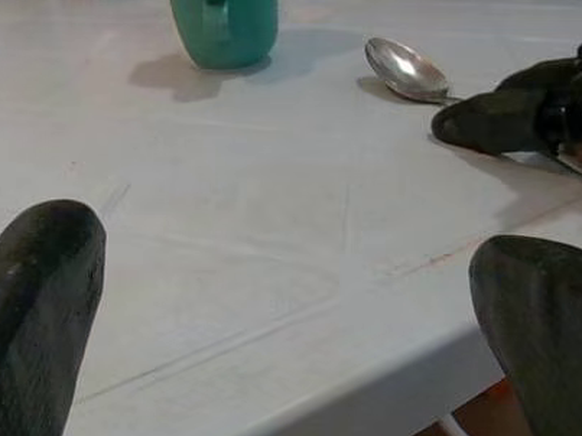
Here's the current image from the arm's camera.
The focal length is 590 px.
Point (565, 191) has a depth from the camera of 26.0cm.
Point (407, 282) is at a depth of 21.3cm.
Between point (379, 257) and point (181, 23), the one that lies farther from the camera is point (181, 23).
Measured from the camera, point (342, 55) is 42.9cm away.
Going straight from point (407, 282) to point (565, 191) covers 9.6cm.
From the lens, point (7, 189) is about 27.6cm away.
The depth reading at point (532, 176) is 27.1cm.
